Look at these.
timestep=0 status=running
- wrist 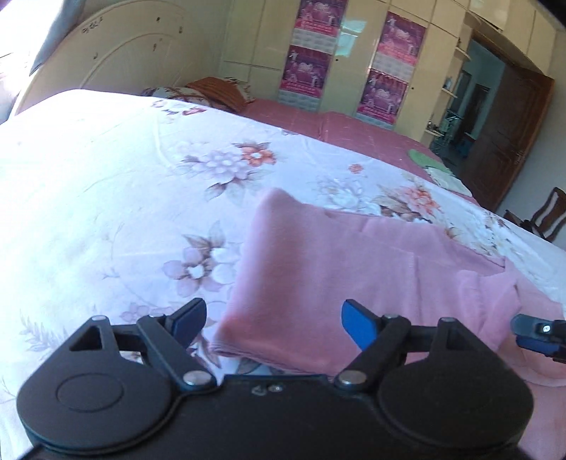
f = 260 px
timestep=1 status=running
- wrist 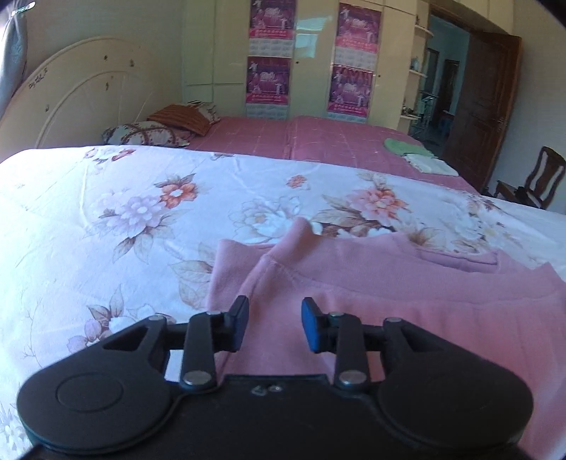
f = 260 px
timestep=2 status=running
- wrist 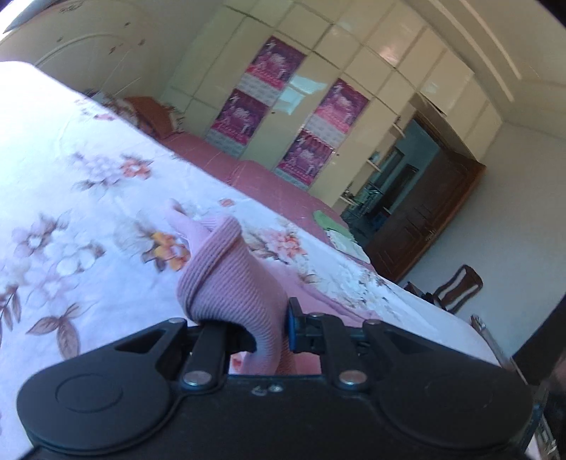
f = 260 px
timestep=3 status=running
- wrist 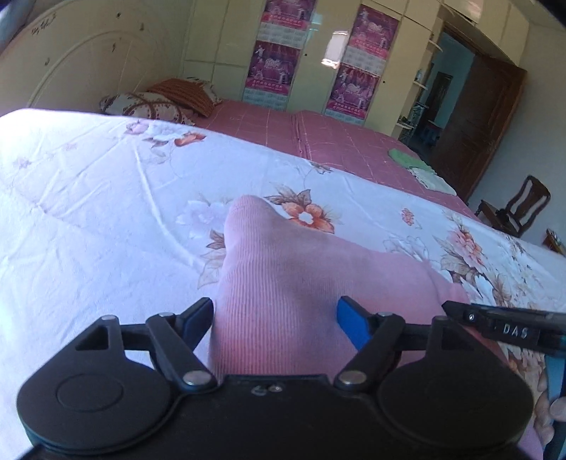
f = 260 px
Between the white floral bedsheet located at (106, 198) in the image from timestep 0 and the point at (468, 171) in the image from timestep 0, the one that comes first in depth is the white floral bedsheet located at (106, 198) in the image from timestep 0.
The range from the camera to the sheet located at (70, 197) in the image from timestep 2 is 22.9 cm.
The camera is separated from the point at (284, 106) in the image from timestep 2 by 223.6 cm.
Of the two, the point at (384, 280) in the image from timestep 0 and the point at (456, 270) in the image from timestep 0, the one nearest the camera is the point at (384, 280) in the image from timestep 0.
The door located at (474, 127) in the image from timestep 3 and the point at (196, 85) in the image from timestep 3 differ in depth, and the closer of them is the point at (196, 85) in the image from timestep 3.
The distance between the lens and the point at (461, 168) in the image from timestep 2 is 260.6 cm.
